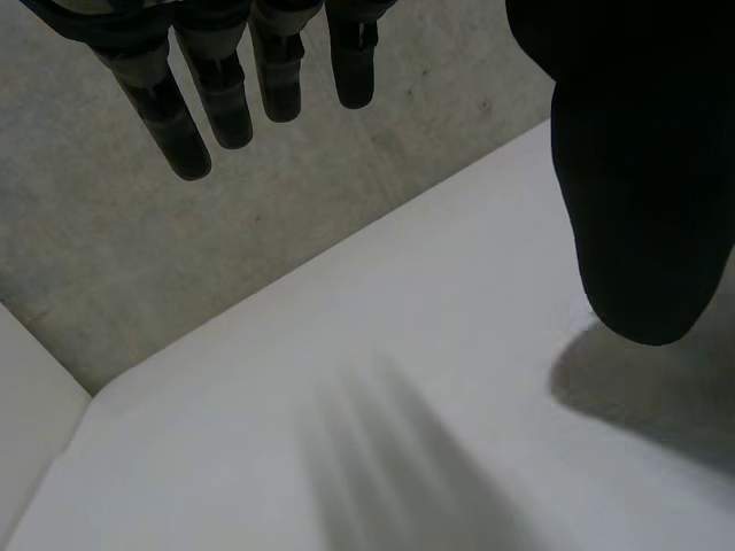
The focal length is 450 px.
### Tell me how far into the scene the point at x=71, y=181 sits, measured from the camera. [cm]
about 60.7 cm

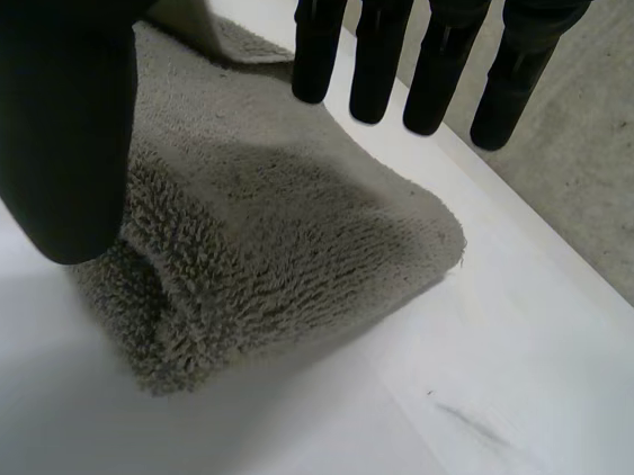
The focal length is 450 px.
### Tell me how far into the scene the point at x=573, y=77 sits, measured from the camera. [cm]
about 60.0 cm

